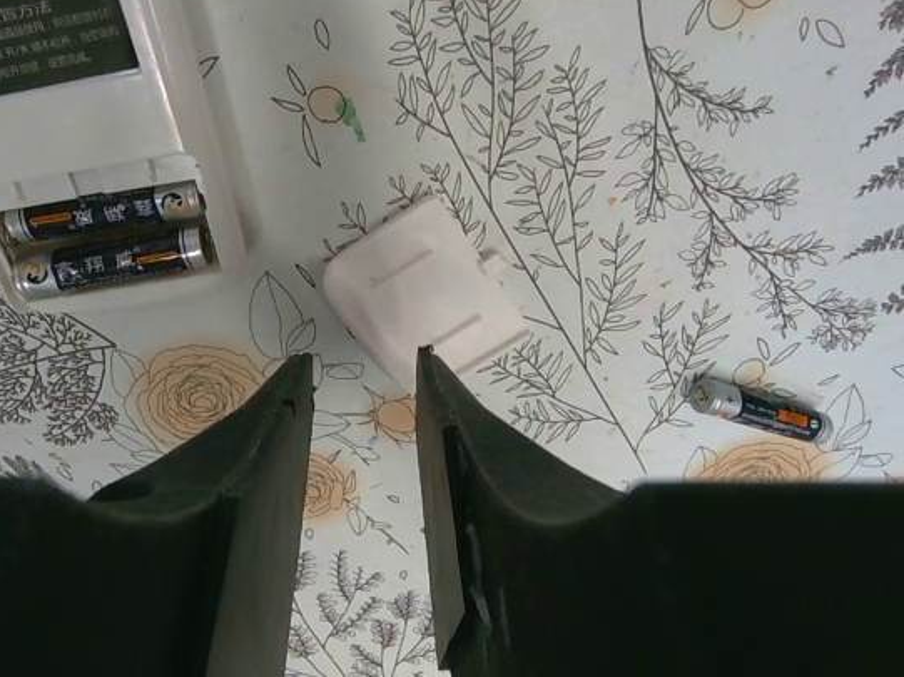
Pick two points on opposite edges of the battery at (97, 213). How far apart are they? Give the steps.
Real size ~ 4.3 cm
Edges: (6, 227), (203, 199)
Apparent size = sqrt((203 - 6)**2 + (227 - 199)**2) = 199 px
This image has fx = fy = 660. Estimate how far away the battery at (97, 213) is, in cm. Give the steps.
Distance from the camera = focal length * real size / apparent size = 660 * 4.3 / 199 = 14.3 cm
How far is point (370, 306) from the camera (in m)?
0.17
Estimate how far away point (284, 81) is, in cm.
14.0
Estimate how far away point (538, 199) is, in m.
0.16
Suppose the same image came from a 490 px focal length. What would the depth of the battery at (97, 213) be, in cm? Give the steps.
Distance from the camera = focal length * real size / apparent size = 490 * 4.3 / 199 = 10.6 cm
